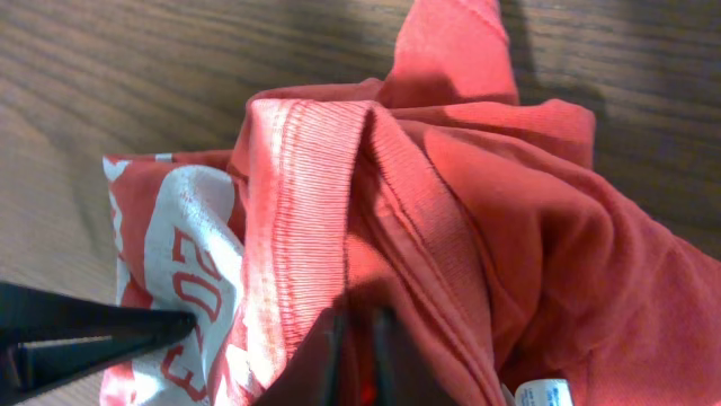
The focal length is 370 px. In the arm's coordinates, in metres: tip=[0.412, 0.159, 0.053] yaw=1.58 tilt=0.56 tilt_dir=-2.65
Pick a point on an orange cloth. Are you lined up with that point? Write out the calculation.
Orange cloth: pixel (403, 191)
Where the gripper would land: (356, 335)
Offset right in the image ≈ 0.012 m
Offset up in the image ≈ 0.037 m
Image right, in the arm's axes = (cos(yaw), sin(yaw)) = (cos(1.58), sin(1.58)) = (-0.009, 1.000)
Image up, in the arm's axes = (-sin(yaw), cos(yaw)) = (-1.000, -0.009)
Move = offset right × image right + offset up × image up = 0.012 × (-0.009, 1.000) + 0.037 × (-1.000, -0.009) = (-0.037, 0.012) m
Target = tip + move = (0.412, 0.159) + (-0.037, 0.012) = (0.375, 0.171) m
Length of the move = √((-0.037)² + 0.012²) = 0.039 m
Lined up (within 0.02 m)? 0.039 ≥ 0.02, so no
